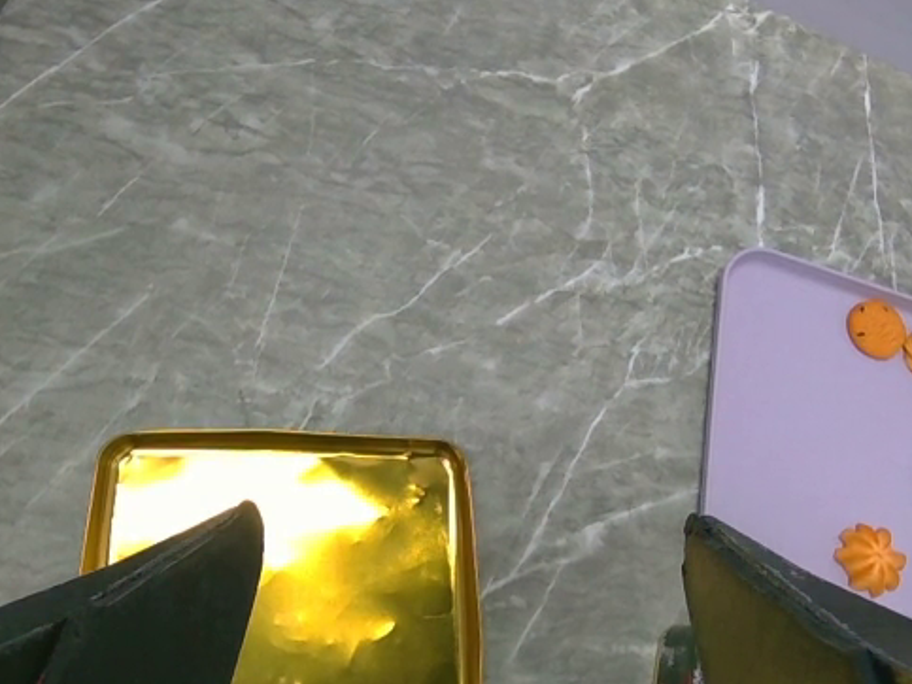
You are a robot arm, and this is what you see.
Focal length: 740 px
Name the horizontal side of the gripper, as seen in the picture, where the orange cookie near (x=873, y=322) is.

right

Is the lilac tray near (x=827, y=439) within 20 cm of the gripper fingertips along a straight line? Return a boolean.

false

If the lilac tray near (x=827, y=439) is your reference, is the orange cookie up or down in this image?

up

